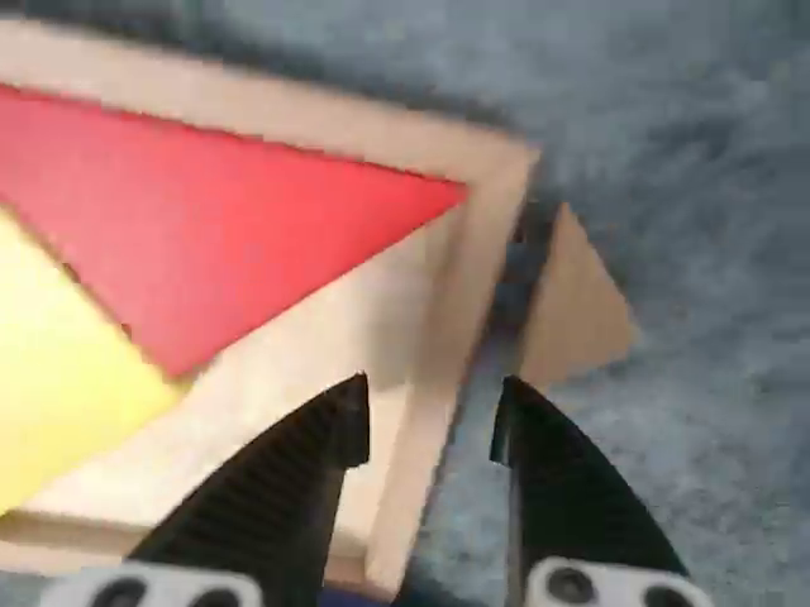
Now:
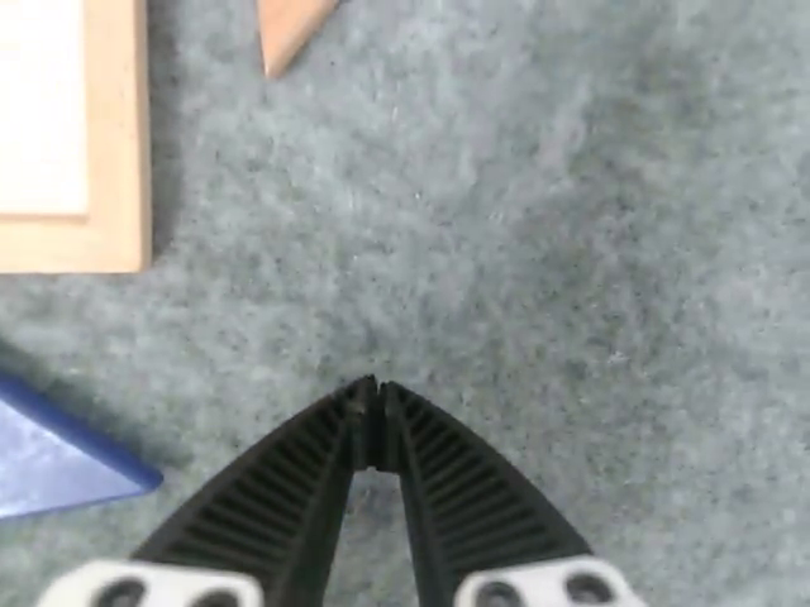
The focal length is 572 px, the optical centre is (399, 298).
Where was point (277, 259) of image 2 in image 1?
hidden
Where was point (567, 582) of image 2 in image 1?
on the gripper
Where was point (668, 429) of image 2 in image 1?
out of view
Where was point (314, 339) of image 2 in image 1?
hidden
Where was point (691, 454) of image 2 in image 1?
out of view
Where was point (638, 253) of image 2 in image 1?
out of view
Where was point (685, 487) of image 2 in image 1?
out of view
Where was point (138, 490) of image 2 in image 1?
out of view
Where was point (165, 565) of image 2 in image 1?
on the gripper
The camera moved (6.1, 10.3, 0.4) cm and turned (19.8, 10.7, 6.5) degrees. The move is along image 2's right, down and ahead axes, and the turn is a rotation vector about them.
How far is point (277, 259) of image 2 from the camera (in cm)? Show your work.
In image 1: hidden, so can't triangulate
Estimated depth ≈ 13.2 cm
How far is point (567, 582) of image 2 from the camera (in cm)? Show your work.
In image 1: it moves with the camera, so can't triangulate
Estimated depth ≈ 7.4 cm
